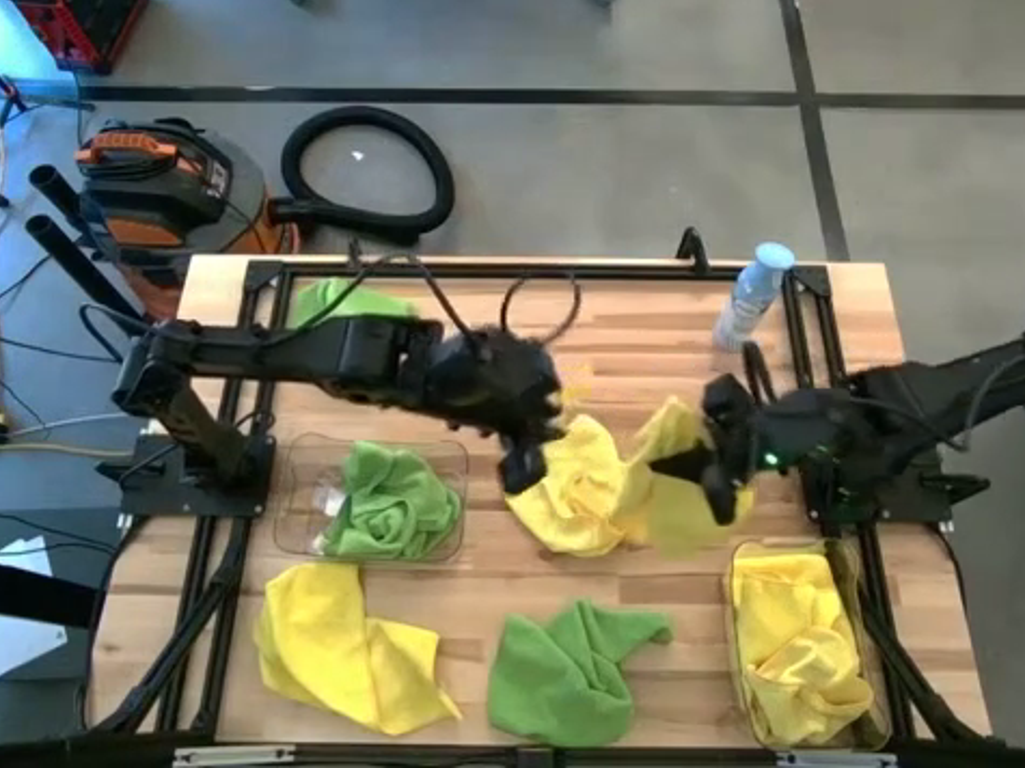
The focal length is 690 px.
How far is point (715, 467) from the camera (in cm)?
68.2
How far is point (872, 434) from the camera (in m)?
0.643
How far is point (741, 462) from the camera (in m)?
0.714
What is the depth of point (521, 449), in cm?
66.3
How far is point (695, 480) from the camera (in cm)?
75.5
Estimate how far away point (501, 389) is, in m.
0.577
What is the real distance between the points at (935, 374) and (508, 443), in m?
0.421
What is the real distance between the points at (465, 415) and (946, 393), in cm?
46.1
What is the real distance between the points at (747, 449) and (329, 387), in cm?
42.0
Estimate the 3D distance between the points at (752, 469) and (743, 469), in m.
0.009
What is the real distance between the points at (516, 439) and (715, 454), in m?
0.216
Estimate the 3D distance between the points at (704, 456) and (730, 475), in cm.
5.2
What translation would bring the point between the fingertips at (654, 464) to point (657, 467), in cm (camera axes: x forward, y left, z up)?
-0.6, -0.1, -0.2
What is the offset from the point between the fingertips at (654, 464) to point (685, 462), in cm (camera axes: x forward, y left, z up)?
-3.2, -2.7, 0.6
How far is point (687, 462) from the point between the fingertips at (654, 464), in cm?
4.4
